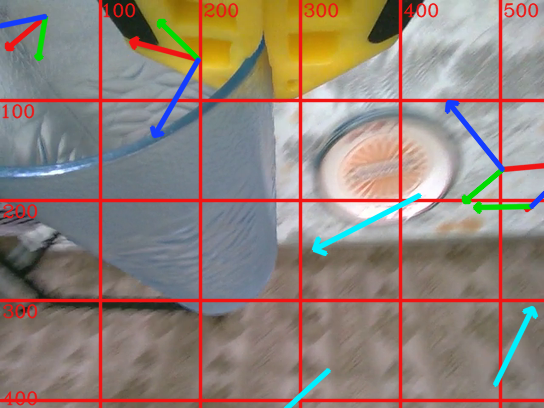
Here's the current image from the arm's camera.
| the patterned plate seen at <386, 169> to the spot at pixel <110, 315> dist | 60.0 cm. |
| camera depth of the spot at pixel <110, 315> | 67.2 cm. |
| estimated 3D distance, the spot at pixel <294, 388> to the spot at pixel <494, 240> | 45.4 cm. |
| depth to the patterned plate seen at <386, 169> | 49.6 cm. |
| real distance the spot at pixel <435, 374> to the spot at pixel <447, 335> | 6.8 cm. |
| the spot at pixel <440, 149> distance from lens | 45.0 cm. |
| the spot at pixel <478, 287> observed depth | 56.5 cm. |
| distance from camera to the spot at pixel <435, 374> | 48.0 cm. |
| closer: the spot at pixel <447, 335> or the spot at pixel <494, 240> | The spot at pixel <447, 335>. |
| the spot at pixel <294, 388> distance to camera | 50.3 cm. |
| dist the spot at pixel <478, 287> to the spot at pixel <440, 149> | 27.8 cm. |
